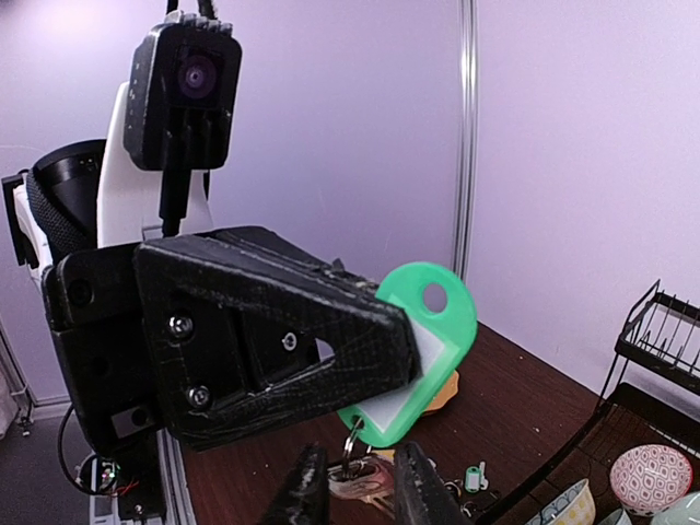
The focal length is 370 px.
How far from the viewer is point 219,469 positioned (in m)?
0.460

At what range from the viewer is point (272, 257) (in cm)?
9.8

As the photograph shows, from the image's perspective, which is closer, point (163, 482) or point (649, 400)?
point (163, 482)

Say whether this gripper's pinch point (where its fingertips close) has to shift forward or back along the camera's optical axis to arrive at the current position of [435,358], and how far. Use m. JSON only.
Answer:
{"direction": "back", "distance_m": 0.020}

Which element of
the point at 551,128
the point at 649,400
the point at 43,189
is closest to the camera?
the point at 43,189

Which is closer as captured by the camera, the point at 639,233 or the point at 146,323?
the point at 146,323

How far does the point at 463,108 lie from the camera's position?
77.0cm

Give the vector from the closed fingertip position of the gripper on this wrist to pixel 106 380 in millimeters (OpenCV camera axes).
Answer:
(-79, -17, 2)

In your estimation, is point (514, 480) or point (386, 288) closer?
point (386, 288)

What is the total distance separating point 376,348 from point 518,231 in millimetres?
740

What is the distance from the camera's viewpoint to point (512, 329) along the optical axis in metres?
0.779

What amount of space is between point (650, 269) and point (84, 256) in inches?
26.93

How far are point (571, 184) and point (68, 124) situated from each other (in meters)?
0.860

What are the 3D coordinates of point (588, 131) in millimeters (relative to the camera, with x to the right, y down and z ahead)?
(411, -224, 537)

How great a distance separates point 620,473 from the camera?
0.360 metres

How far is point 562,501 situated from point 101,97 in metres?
0.862

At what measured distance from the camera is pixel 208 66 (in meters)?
0.109

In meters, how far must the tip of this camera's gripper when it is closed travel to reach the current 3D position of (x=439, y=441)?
0.503

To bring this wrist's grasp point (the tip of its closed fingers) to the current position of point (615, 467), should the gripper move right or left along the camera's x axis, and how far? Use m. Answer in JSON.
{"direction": "right", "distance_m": 0.347}

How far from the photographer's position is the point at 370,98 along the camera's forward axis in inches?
26.17

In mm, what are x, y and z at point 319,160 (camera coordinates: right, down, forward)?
(-64, -181, 661)

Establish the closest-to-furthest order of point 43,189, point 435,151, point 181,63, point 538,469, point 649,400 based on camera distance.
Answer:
1. point 181,63
2. point 43,189
3. point 538,469
4. point 649,400
5. point 435,151

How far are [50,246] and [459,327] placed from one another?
19.5 centimetres

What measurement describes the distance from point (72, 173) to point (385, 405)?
0.588 ft

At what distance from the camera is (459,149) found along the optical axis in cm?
80.3

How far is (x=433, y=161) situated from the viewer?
780 millimetres

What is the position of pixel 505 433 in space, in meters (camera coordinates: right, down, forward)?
(0.244, 0.282, 0.523)
